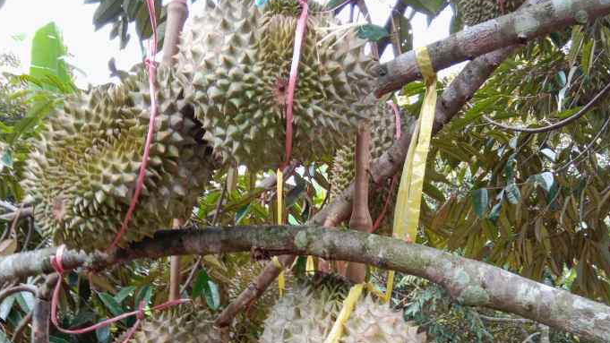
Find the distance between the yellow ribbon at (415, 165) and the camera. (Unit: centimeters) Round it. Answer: Maybe 93 cm.
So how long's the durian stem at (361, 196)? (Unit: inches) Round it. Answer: Probably 6 in.
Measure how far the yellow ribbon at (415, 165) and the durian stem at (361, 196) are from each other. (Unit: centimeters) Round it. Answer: Roughly 6 cm in a straight line.
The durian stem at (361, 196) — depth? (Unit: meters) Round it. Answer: Maybe 0.94 m.
